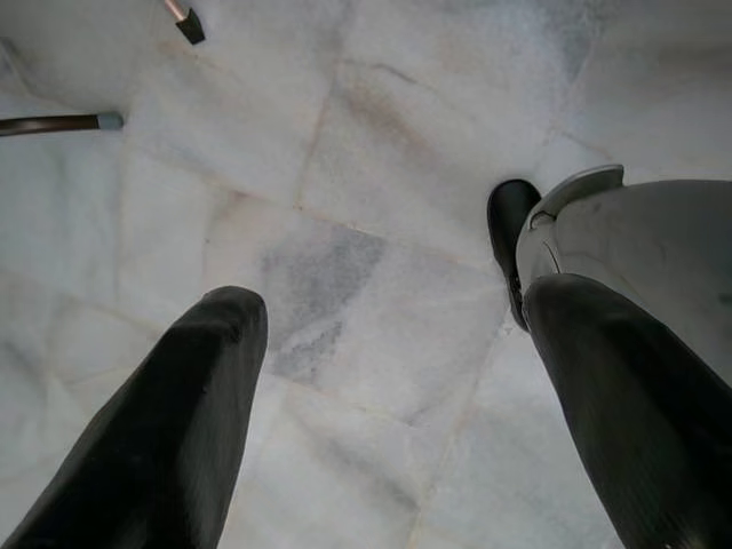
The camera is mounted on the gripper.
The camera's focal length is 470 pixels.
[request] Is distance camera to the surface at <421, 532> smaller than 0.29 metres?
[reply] No.
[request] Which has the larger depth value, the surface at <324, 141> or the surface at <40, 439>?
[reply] The surface at <40, 439>.
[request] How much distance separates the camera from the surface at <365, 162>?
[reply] Approximately 0.601 metres.
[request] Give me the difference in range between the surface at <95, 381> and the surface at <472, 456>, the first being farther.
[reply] Approximately 0.126 metres.
